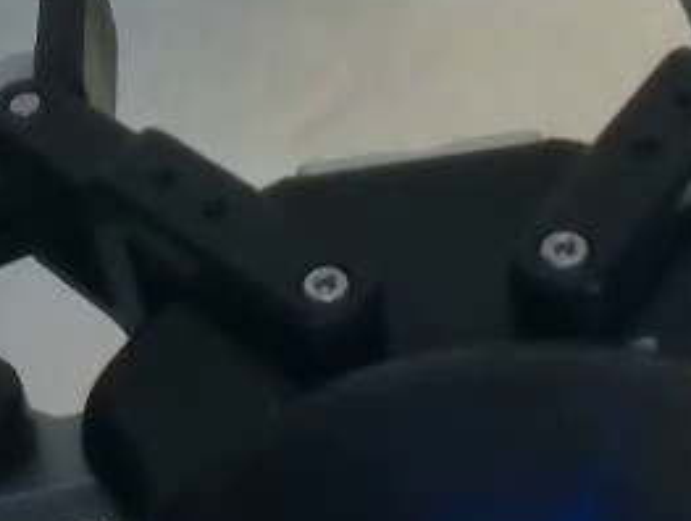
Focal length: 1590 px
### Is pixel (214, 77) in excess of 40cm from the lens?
No.

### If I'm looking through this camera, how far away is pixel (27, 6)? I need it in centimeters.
31.9

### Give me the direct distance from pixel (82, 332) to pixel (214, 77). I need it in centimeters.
8.0

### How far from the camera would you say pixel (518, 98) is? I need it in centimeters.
35.1

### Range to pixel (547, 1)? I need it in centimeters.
33.5

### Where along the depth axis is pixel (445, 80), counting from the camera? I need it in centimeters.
34.5

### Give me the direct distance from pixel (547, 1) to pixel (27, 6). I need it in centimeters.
10.8

